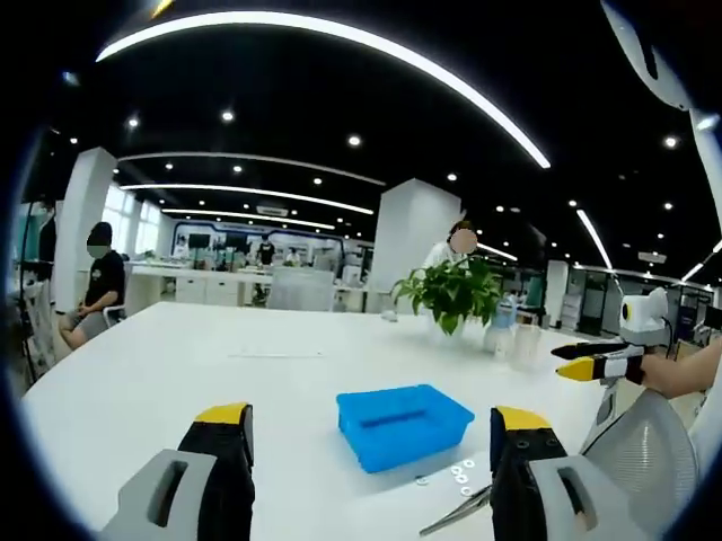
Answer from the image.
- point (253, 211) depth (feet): 15
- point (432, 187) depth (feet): 10
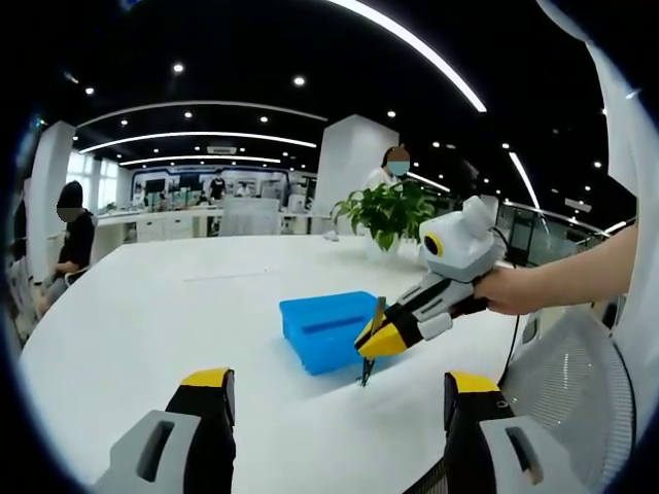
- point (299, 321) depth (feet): 1
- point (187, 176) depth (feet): 12
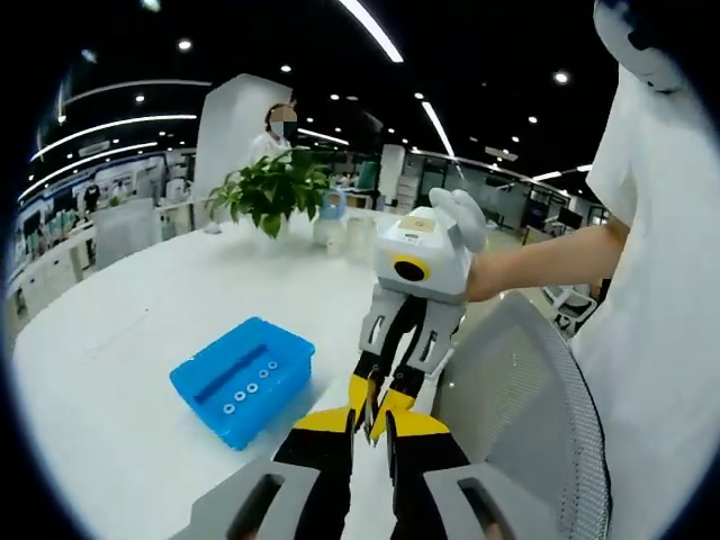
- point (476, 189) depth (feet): 16
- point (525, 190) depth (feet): 15
